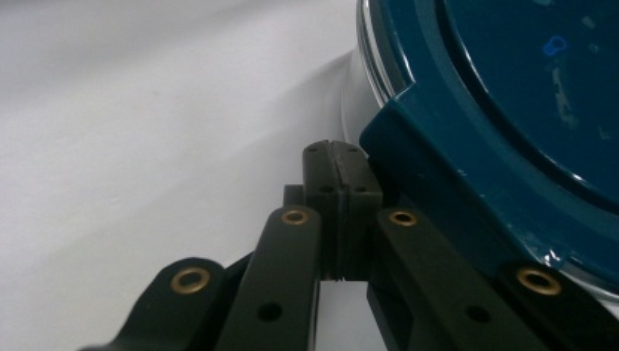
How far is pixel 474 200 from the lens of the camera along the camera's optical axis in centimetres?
6.8

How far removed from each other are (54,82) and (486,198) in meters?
0.150

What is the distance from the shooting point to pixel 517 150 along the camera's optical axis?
81 millimetres

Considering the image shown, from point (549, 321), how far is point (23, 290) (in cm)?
13.1

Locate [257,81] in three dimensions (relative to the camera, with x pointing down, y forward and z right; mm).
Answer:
(-43, 146, -24)

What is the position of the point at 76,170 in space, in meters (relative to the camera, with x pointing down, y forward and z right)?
(-0.002, 0.111, -0.081)

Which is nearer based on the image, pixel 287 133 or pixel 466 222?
pixel 466 222

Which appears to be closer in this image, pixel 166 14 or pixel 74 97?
pixel 74 97

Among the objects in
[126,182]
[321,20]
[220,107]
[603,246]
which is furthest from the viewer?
[321,20]

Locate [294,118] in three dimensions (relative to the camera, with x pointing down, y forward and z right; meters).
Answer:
(-0.025, 0.144, -0.007)

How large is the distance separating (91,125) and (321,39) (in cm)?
11.2

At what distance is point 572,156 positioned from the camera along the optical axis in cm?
8.2

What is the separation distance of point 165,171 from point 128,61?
2.03 inches

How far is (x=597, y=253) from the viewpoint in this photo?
0.223ft

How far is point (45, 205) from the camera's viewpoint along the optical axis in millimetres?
104

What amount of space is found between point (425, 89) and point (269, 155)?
0.072m

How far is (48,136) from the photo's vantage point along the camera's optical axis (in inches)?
4.43

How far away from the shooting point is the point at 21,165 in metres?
0.107

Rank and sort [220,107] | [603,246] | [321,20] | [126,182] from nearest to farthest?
[603,246] → [126,182] → [220,107] → [321,20]

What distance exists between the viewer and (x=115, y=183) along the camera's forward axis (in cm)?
11.3

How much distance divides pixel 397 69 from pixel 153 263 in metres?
0.096

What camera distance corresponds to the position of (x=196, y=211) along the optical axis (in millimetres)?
117

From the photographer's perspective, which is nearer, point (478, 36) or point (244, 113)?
point (478, 36)
